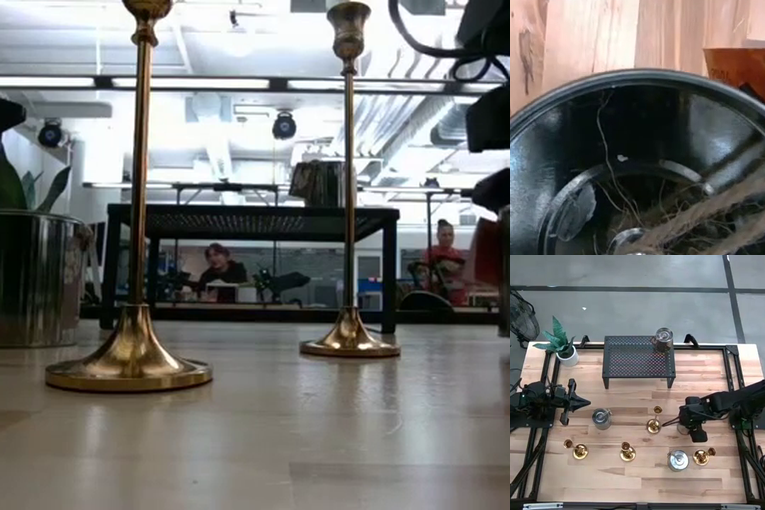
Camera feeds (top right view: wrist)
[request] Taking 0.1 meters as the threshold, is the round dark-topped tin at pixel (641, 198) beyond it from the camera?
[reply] No
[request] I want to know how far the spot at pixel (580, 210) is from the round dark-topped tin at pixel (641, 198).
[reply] 0.014 meters
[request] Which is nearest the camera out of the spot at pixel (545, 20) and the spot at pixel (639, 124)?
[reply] The spot at pixel (639, 124)
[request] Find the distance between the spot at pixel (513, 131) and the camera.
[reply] 0.060 meters
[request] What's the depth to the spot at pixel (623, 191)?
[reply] 0.069 meters
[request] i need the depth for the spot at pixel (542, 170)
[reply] 0.066 meters
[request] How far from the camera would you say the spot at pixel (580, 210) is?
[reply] 0.069 meters
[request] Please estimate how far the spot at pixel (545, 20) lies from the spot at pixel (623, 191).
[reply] 0.112 meters
